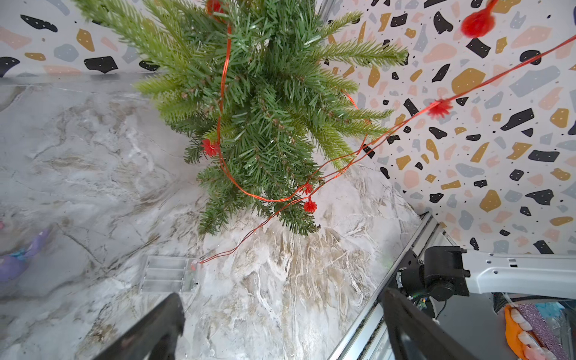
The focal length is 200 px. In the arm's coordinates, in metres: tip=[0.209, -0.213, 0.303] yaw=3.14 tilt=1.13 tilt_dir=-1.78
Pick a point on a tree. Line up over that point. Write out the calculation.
Tree: pixel (265, 109)
Spot straight below the gripper: (211, 329)
Error right in the picture ~ -0.012 m (measured parallel to the ground, though from here the point appears right of the landing spot)
Error up in the picture ~ 0.153 m
Picture right, in the arm's axes = (cos(yaw), sin(yaw)) = (cos(3.14), sin(3.14)) = (-1.000, 0.002)
Picture up, in the arm's axes = (-sin(yaw), cos(yaw)) = (-0.002, -1.000)
Move = error right * picture right + error up * picture up = -0.012 * (-1.000, 0.002) + 0.153 * (-0.002, -1.000) = (0.012, -0.153) m
New position = tip + move = (0.209, -0.213) + (0.012, -0.153) = (0.221, -0.366) m
Distance to move = sqrt(0.012**2 + (-0.153)**2) = 0.153 m
Already lined up (within 0.02 m)? 0.153 >= 0.02, so no
